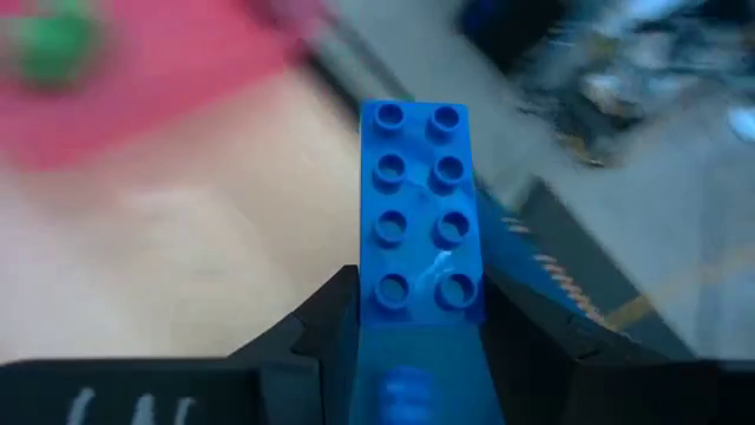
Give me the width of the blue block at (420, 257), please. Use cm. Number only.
3.0
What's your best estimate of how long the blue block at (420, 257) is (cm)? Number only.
6.1
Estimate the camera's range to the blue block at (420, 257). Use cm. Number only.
9.6
